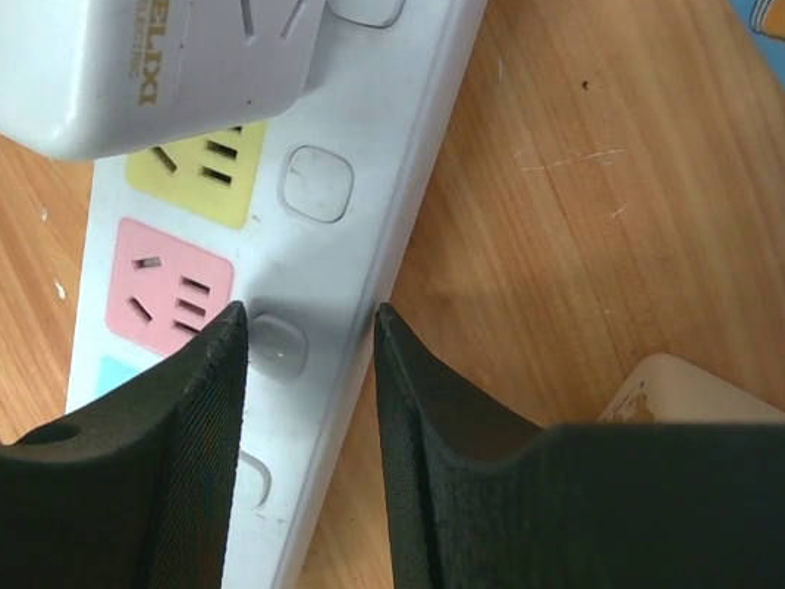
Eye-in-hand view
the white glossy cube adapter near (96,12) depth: 72 mm
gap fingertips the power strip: 28 mm
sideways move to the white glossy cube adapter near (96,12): 22 mm left
